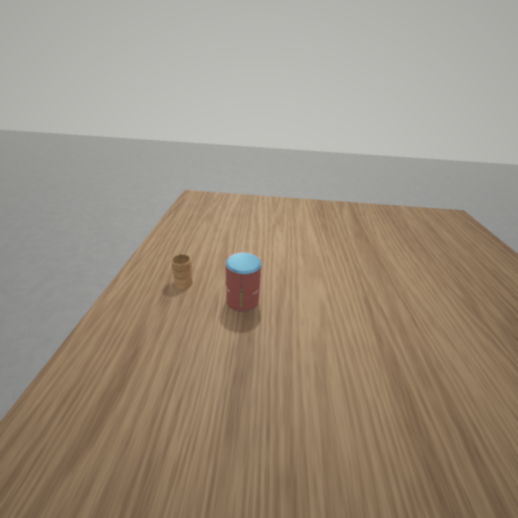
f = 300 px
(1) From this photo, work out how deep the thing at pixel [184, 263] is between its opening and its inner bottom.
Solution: 6.8 cm
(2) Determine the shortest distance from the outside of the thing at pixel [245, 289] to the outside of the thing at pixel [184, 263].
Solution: 9.5 cm
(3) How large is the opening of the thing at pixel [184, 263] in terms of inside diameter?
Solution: 4.1 cm
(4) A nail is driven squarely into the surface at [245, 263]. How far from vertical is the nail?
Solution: 0°
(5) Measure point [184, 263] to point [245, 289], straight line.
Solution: 18.8 cm
